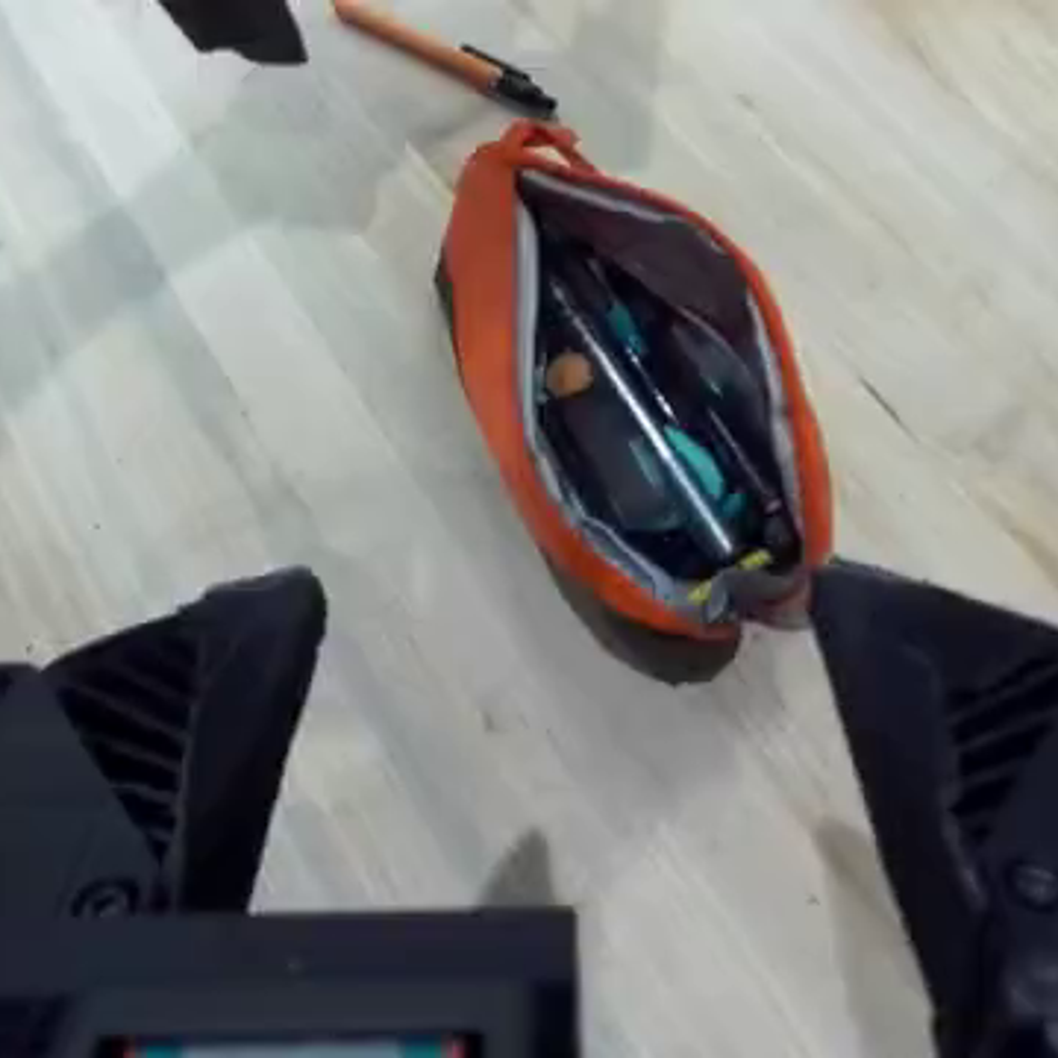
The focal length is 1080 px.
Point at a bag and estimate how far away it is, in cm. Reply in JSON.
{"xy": [562, 233], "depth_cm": 44.2}
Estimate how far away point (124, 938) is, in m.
0.098
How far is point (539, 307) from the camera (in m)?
0.402
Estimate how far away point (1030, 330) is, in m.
0.460
